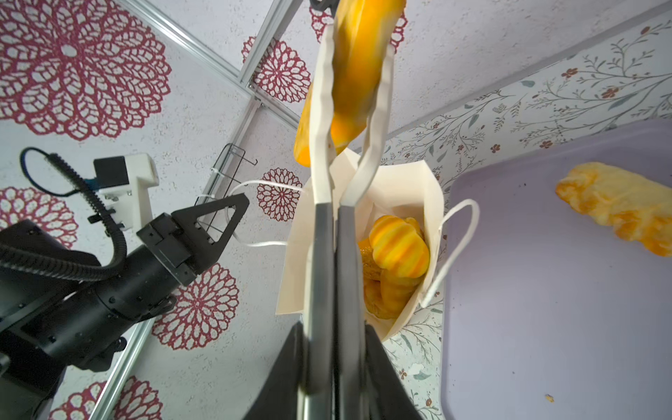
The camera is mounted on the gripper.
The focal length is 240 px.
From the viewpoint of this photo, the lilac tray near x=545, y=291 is 0.300 metres away.
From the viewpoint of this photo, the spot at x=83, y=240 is 0.511 metres away.
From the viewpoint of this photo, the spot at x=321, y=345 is 0.076 metres away.
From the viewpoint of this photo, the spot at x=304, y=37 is 0.565 metres away.
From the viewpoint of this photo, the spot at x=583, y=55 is 0.382 metres away.
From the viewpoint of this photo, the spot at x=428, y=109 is 0.632 metres away.
